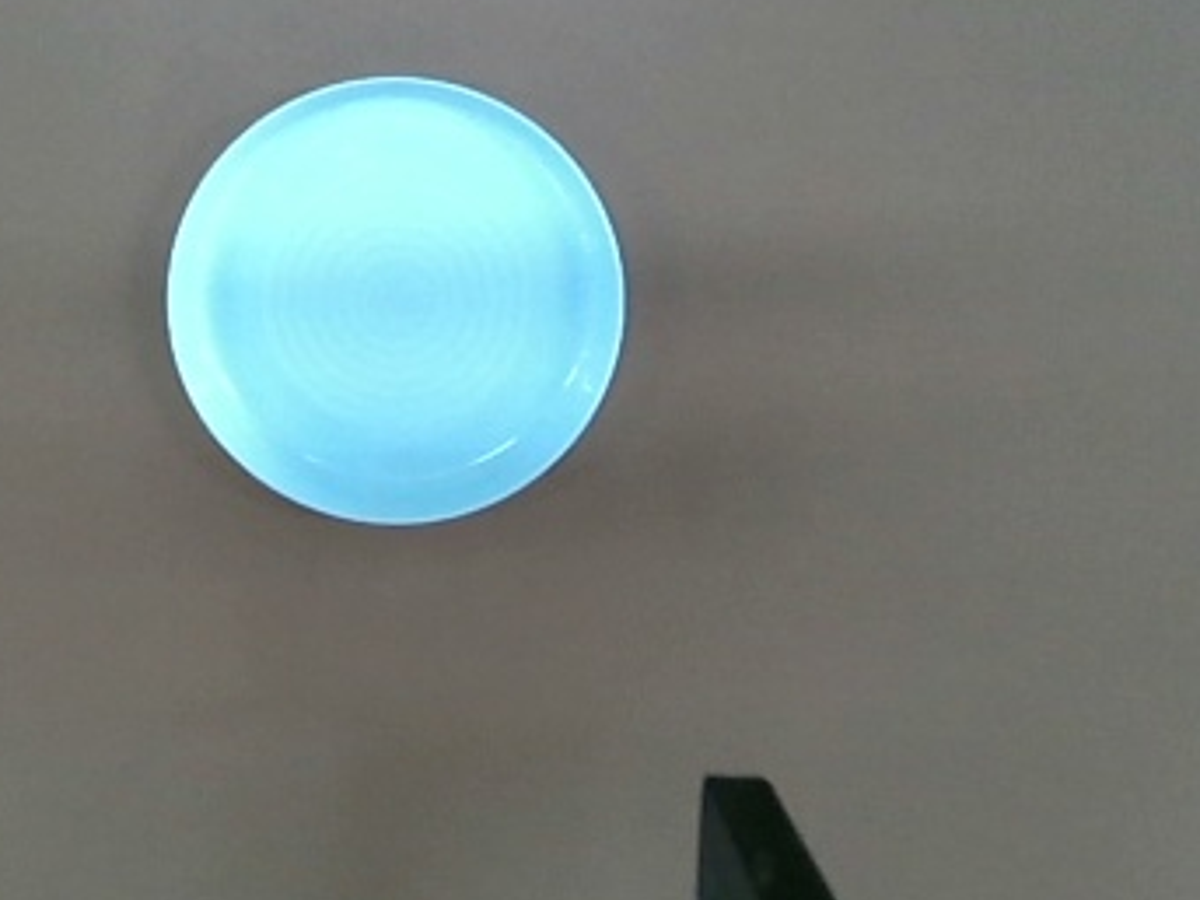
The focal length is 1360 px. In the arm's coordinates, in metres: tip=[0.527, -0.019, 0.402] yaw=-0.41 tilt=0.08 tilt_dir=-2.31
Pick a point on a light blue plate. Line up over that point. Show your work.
Light blue plate: at (400, 309)
Spot straight below the gripper: (391, 275)
Offset right in the image: about 0.004 m
Offset up in the image: about -0.015 m
Image right, in the arm's axes = (cos(yaw), sin(yaw)) = (cos(-0.41), sin(-0.41)) = (0.917, -0.399)
Image up, in the arm's axes = (-sin(yaw), cos(yaw)) = (0.399, 0.917)
Move = offset right * image right + offset up * image up = 0.004 * (0.917, -0.399) + (-0.015) * (0.399, 0.917) = (-0.002, -0.015) m
Target = tip + move = (0.527, -0.019) + (-0.002, -0.015) = (0.525, -0.034) m
Length of the move = sqrt((-0.002)^2 + (-0.015)^2) = 0.015 m
Lined up already (within 0.02 m)? 0.015 < 0.02, so yes
